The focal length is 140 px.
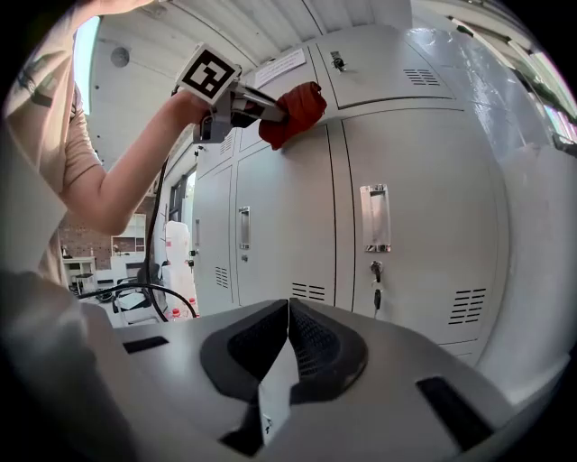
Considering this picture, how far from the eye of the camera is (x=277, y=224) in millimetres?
283

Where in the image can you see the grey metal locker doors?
(414, 180)

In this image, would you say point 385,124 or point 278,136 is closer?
point 385,124

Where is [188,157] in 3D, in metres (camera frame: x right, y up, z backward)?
(-1.725, 1.266, -1.865)

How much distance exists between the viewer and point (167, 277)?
114.4 cm

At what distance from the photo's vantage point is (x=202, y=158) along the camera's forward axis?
1.633ft

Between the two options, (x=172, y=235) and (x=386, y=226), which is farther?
(x=172, y=235)

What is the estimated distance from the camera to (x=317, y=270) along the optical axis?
237mm

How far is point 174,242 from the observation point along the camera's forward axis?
1206mm

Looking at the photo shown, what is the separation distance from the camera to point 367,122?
0.188 metres

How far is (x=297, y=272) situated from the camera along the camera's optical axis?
25.8 cm

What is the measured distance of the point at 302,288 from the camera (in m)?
0.251

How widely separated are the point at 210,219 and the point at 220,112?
351 millimetres

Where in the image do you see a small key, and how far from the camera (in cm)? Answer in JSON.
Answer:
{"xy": [377, 291], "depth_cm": 16.0}

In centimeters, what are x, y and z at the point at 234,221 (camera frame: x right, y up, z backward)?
(-14.8, 2.6, -35.6)

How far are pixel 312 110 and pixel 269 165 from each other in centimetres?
16.0

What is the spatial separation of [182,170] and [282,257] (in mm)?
3155

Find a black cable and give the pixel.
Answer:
[150,235]

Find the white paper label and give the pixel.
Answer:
(281, 66)

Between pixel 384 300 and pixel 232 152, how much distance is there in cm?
52.9

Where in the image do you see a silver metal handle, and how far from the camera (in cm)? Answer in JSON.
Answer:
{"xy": [376, 217], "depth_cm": 19.0}

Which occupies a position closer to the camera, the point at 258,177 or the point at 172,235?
the point at 258,177
